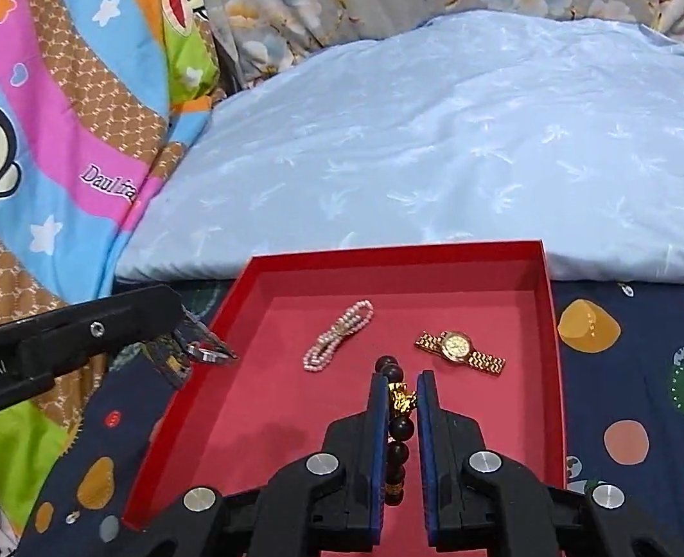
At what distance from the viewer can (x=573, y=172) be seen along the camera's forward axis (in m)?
0.327

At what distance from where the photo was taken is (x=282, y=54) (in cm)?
101.6

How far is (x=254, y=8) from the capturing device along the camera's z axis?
0.896 metres

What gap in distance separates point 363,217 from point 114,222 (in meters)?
0.371

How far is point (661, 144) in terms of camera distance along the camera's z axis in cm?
32.8

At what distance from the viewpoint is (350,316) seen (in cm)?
29.9

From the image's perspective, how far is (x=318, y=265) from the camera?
0.325 m

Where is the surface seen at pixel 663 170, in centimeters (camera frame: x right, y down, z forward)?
(31.7, -11.4, 29.3)

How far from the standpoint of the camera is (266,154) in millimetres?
539

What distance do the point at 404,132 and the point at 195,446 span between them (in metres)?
0.415

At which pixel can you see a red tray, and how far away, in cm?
[401,252], 29.4 cm

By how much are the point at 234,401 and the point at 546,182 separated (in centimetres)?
33.1

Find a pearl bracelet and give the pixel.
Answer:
[336,342]

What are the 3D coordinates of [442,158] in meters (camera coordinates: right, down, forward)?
(0.103, -0.128, 0.400)

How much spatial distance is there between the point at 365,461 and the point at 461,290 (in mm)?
236

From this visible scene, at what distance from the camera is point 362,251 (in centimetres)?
30.5

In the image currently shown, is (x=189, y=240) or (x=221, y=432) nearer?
(x=221, y=432)

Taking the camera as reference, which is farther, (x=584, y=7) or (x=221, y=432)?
(x=584, y=7)

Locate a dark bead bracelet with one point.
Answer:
(397, 435)

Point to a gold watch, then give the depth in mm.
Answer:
(460, 349), 254 mm

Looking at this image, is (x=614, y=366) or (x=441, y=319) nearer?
(x=614, y=366)
